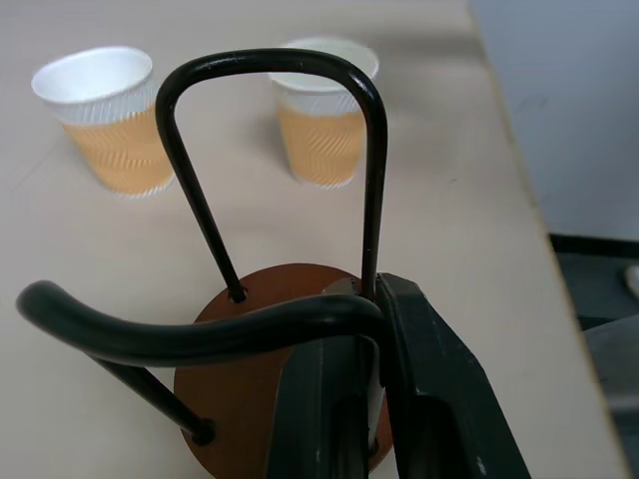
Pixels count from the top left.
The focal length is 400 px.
<question>Next: point 478,189 or point 122,122, which is closer to the camera?</question>
<answer>point 122,122</answer>
<question>If I'm looking through this camera, how far away is point 519,239 in inches?</question>
<answer>10.3</answer>
<question>Give me the depth of point 436,128. Measure in inches.</question>
<answer>13.1</answer>
<question>Find the depth of point 282,82. Measure in inches.</question>
<answer>9.5</answer>
<question>From this vantage point, how far off is point 295,66 in inches?</question>
<answer>3.0</answer>
<question>Find the depth of point 453,110. Measure in inches.</question>
<answer>13.8</answer>
